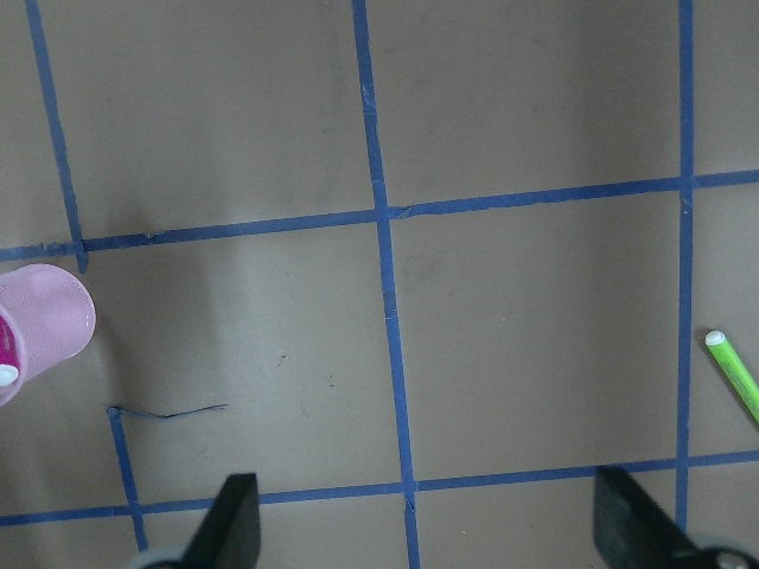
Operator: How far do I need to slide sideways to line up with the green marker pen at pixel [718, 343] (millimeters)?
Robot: 255 millimeters to the right
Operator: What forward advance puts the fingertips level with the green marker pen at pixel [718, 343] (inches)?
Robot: approx. 11.0 inches
